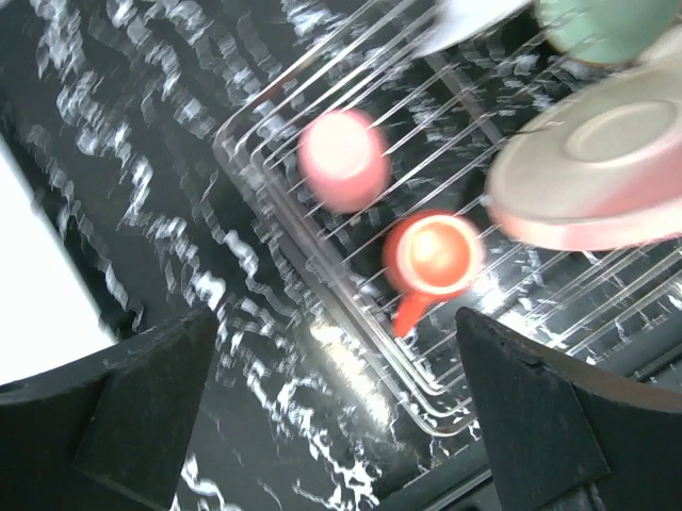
* **depth at the spot at (595, 100):** 34.5 cm
* **depth at the spot at (630, 125):** 29.4 cm
* **depth at the spot at (165, 244):** 45.7 cm
* **depth at the spot at (194, 349):** 12.5 cm
* **depth at the spot at (412, 434):** 43.3 cm
* **depth at the spot at (46, 195):** 47.1 cm
* **the spot at (74, 339) depth:** 41.1 cm
